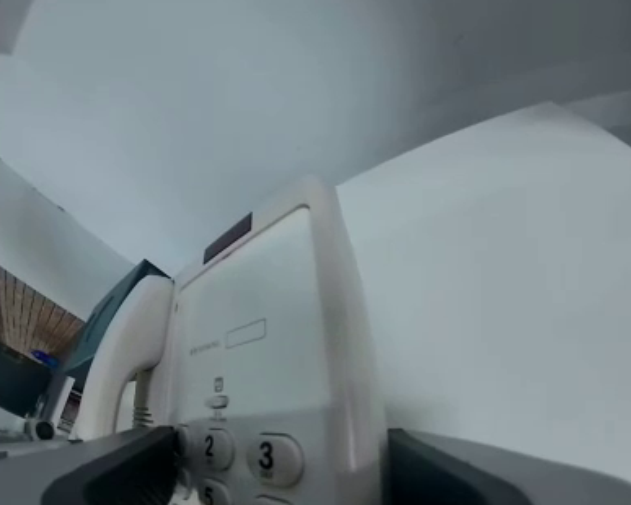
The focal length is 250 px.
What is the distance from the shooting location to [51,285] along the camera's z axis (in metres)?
0.377

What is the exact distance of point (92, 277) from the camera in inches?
14.94

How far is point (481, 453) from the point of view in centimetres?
4.6

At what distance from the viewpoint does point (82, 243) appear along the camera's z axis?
12.86 inches

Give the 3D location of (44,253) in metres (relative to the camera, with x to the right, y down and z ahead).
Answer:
(-0.521, -0.034, 0.317)

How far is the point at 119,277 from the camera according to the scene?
0.387 meters

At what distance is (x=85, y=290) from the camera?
1.310 feet

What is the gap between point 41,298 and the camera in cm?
68.9

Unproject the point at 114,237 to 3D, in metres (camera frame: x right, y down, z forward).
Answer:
(-0.326, -0.042, 0.333)

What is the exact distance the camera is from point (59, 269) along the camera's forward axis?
1.151 feet

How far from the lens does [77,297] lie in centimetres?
40.9
